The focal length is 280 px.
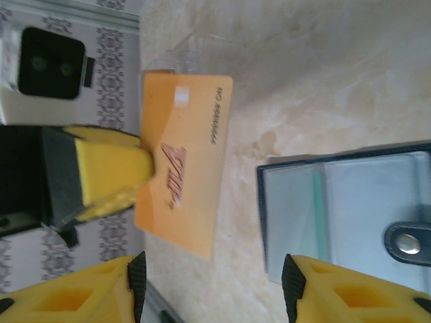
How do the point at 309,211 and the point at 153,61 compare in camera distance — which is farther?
the point at 153,61

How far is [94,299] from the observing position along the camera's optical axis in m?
0.063

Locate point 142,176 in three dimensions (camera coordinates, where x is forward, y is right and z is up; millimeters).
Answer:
(146, -38, -8)

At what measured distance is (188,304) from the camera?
1.514 ft

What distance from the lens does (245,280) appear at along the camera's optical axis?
31.4 cm

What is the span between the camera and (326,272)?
7.6 cm

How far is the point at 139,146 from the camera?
155 millimetres

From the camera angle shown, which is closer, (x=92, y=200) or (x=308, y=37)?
(x=92, y=200)

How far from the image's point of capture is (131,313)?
0.274ft

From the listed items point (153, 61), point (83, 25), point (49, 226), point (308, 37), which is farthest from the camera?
point (83, 25)

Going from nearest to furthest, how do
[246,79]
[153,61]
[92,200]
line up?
[92,200] < [246,79] < [153,61]

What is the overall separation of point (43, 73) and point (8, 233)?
9.9 centimetres

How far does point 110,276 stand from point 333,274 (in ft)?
0.196

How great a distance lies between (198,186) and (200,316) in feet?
1.186

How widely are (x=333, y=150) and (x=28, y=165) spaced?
0.675 feet

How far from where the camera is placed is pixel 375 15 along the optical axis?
0.179m

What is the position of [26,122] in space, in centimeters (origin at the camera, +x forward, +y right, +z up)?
(18.5, -12.7, 2.6)

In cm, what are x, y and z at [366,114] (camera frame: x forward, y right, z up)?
(18.5, 10.0, 3.1)

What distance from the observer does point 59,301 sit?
0.227 ft

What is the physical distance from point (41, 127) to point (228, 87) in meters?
0.126

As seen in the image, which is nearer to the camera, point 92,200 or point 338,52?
point 92,200

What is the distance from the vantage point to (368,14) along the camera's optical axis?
183 millimetres

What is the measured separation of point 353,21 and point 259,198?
0.162m
